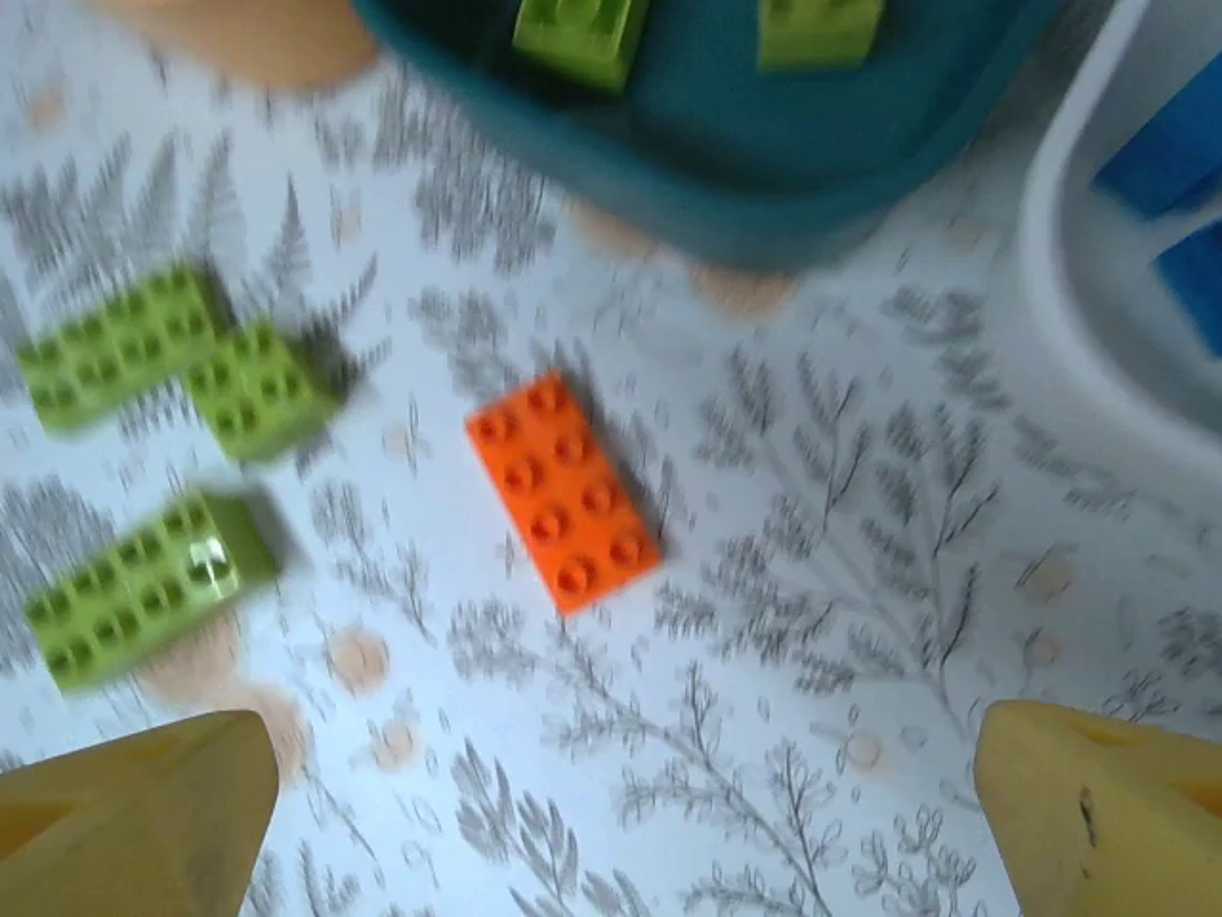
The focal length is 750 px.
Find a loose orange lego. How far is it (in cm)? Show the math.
Location: (566, 488)
Opposite edges: (512, 392), (615, 590)
Size in the image = sqrt((615 - 512)^2 + (590 - 392)^2) = 223 px
Real size: about 6.3 cm
Depth = focal length * real size / size in the image = 750 * 6.3 / 223 = 21.2 cm
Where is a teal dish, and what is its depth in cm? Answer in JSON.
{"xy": [762, 180], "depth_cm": 22.0}
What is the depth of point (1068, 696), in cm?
19.5
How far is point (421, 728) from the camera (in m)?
0.215
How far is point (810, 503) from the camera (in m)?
0.210
